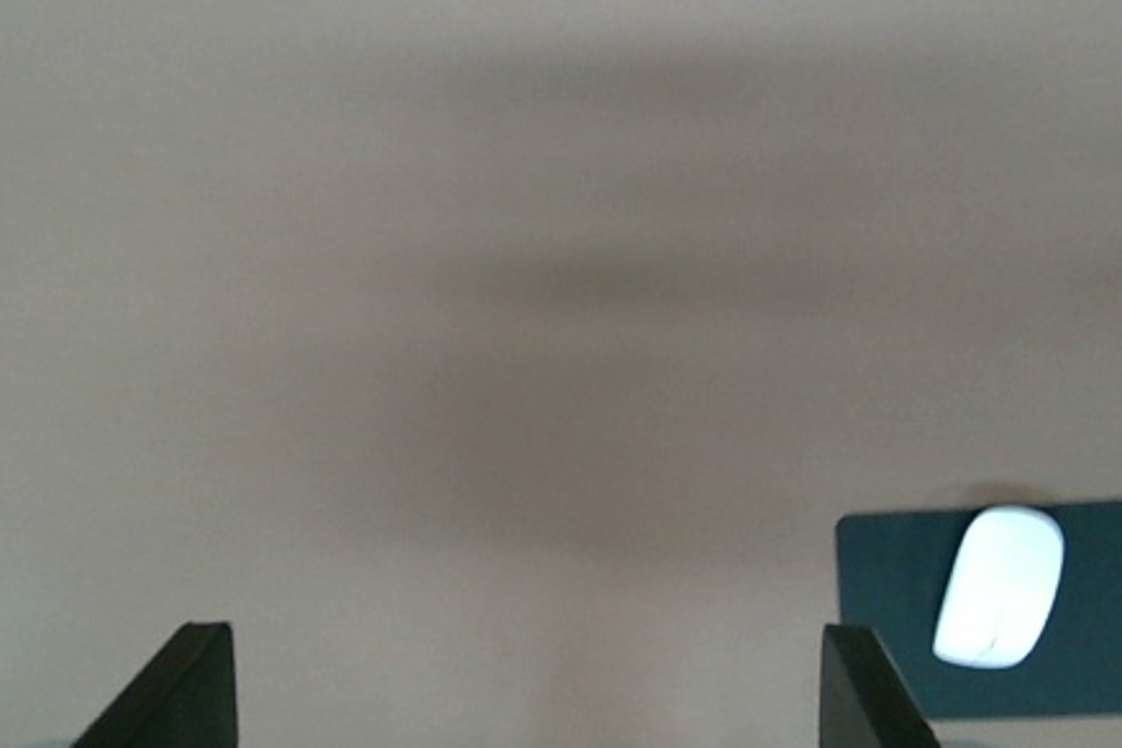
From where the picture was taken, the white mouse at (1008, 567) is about 569 mm away.
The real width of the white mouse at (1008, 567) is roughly 60 mm.
